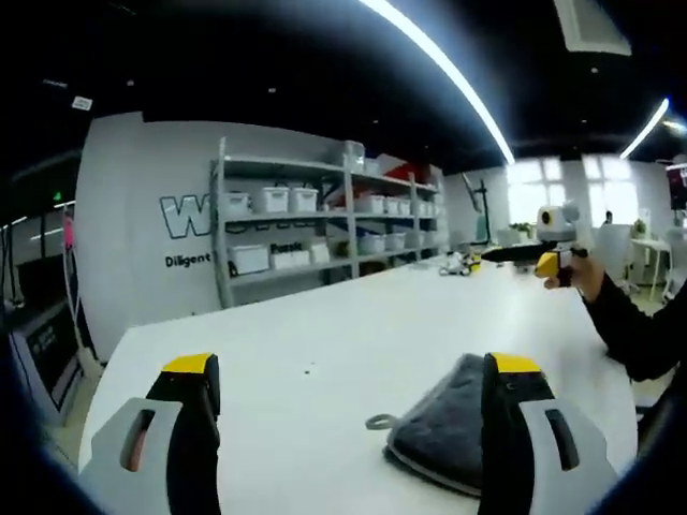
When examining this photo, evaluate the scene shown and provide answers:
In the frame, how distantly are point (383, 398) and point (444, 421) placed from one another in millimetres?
145

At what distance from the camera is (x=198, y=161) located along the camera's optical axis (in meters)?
2.09

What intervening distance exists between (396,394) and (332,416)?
0.11 meters

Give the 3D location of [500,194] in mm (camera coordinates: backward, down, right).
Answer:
(-4587, -1546, 3808)

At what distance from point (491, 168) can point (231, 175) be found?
18.791 feet

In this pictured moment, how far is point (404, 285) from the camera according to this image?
1.03 meters

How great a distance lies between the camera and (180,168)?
1944 millimetres

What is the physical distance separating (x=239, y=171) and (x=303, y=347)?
235.8cm

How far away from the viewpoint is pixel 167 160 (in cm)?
181.0

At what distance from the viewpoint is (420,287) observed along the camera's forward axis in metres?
0.97

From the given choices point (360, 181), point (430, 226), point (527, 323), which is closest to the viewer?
point (527, 323)

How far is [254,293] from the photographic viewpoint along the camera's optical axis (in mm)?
2632

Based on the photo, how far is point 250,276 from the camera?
6.854 ft

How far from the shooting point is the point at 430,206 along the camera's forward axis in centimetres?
423.6

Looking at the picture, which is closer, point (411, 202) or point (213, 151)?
point (213, 151)

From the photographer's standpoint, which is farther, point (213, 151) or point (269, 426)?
point (213, 151)

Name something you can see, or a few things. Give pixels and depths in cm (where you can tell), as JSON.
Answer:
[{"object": "white table", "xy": [322, 344], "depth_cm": 50.9}, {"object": "grey folded towel", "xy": [446, 433], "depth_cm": 15.3}, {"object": "small loop tag", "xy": [377, 422]}]

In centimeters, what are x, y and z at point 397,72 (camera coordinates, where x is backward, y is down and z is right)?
(-206.9, -227.0, 61.3)
